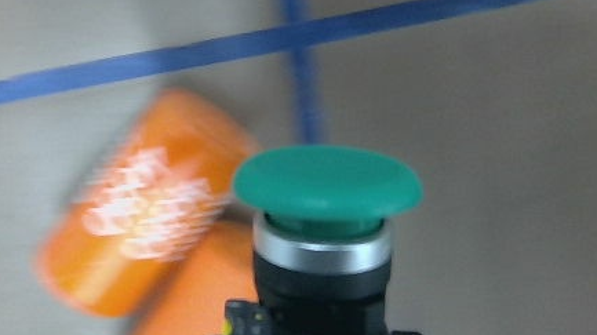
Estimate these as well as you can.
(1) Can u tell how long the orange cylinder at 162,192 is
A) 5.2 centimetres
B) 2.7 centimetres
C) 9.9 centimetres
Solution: C
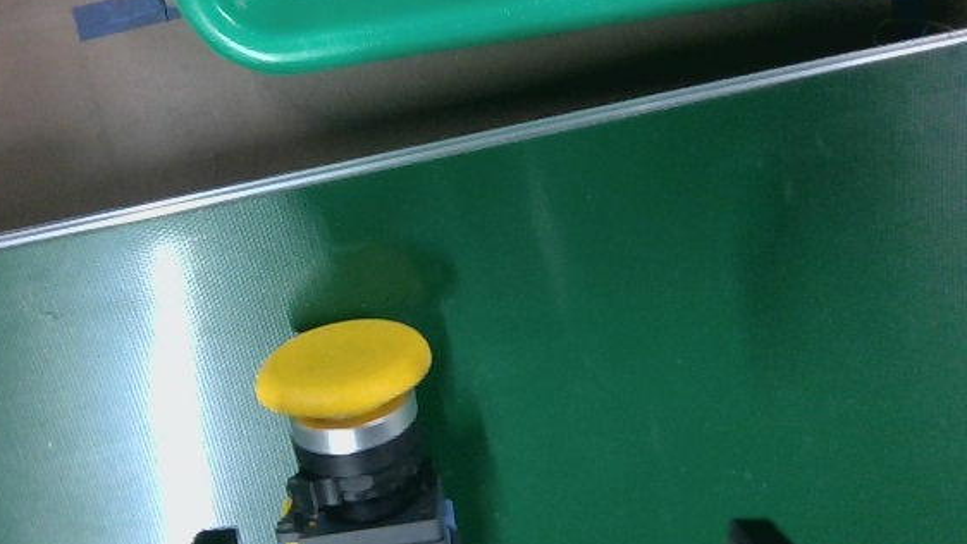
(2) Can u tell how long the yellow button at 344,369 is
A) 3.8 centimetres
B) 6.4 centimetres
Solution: A
